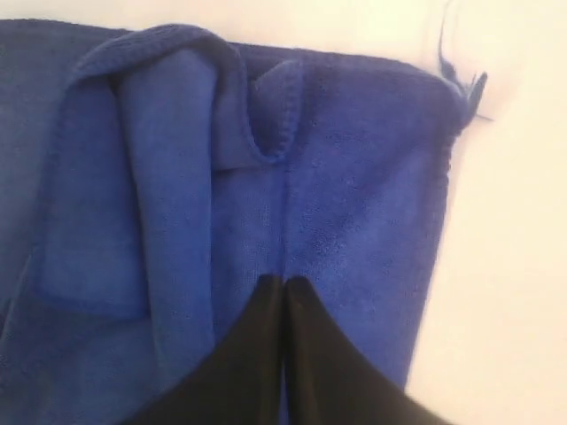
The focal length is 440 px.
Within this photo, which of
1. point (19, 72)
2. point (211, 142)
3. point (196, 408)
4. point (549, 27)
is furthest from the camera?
point (19, 72)

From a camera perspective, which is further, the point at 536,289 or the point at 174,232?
the point at 174,232

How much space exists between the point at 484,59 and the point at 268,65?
91mm

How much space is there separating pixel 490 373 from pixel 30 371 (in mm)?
223

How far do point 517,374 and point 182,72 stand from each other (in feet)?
0.625

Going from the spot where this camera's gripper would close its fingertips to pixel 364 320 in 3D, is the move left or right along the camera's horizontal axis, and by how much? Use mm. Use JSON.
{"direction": "right", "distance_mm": 36}

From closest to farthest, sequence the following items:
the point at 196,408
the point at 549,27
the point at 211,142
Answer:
1. the point at 196,408
2. the point at 549,27
3. the point at 211,142

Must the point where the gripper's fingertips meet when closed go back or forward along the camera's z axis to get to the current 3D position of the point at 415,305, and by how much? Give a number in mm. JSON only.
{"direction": "forward", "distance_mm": 64}

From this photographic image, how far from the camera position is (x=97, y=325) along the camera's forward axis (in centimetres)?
22.1

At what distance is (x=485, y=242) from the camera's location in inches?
6.92

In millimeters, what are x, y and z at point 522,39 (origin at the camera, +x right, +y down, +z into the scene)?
(93, -60, 172)

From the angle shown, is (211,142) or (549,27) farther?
(211,142)

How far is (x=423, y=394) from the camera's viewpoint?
183 millimetres

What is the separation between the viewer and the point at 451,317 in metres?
0.180

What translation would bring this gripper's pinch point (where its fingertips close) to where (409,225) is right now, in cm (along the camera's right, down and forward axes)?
(5.4, -1.9, 6.4)

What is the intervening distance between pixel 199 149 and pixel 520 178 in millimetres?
136

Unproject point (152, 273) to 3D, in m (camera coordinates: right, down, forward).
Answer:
(-0.062, 0.037, 0.208)

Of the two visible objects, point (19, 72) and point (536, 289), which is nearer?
point (536, 289)

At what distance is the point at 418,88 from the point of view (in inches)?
7.17

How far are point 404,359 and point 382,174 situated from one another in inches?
3.09

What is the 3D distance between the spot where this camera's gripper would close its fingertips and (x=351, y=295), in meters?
0.078

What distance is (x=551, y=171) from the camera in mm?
168

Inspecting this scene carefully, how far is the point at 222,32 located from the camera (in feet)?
0.698

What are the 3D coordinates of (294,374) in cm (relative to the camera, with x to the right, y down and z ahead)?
(0.2, 3.3, 8.0)

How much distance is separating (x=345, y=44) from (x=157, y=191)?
0.109 meters

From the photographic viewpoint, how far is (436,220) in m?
0.181

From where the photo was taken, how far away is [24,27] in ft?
0.822
